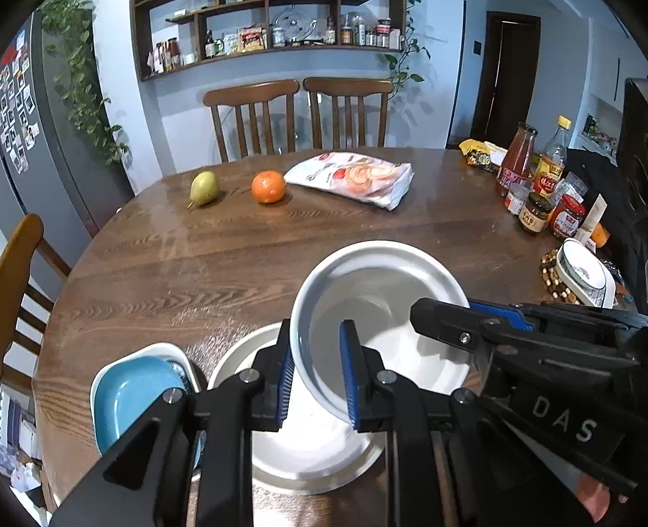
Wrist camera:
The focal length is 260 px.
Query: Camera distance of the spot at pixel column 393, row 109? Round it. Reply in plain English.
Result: Roughly 126 cm.
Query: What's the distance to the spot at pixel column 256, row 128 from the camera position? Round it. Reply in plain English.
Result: Maybe 105 cm.
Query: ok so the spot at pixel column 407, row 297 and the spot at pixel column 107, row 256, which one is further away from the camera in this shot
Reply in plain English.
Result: The more distant is the spot at pixel column 107, row 256.
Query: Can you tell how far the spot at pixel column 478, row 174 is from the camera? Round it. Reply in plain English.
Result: About 55 cm.
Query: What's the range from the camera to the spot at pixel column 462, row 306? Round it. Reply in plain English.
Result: Its depth is about 10 cm.
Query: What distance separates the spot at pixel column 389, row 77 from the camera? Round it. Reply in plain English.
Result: Maybe 110 cm.
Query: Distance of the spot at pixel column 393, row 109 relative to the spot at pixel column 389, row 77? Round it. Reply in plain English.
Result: Estimated: 21 cm.
